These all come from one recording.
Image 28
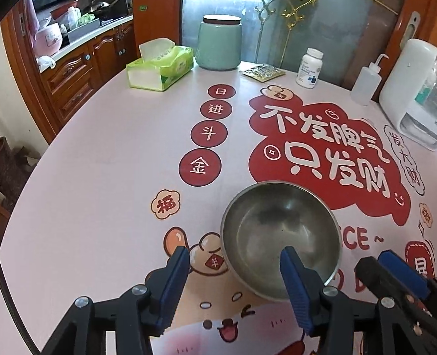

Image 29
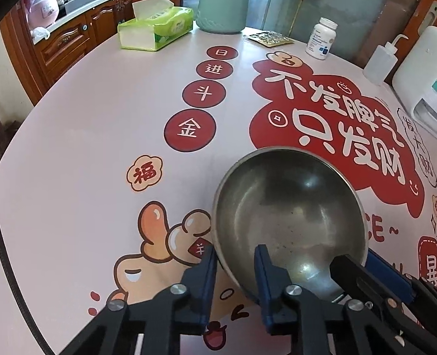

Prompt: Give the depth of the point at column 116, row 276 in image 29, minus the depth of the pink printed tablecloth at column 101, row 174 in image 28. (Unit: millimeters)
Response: -120 mm.

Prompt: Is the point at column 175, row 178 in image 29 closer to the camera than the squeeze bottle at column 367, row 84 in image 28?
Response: Yes.

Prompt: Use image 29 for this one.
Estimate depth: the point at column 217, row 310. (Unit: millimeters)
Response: Roughly 133 mm.

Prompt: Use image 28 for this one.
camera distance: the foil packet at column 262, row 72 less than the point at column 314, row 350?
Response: No.

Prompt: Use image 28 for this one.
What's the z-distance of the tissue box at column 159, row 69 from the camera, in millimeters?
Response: Roughly 348 mm.

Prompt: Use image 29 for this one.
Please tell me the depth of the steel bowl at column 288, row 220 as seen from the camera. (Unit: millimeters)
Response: Roughly 150 mm.

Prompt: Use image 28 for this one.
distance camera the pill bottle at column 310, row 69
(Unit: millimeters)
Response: Roughly 402 mm.

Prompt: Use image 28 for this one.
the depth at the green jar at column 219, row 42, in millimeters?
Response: Roughly 398 mm.

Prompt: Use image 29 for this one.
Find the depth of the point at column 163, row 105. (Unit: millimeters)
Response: Roughly 236 mm.

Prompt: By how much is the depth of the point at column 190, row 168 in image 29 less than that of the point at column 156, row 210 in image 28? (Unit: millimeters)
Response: 37 mm.

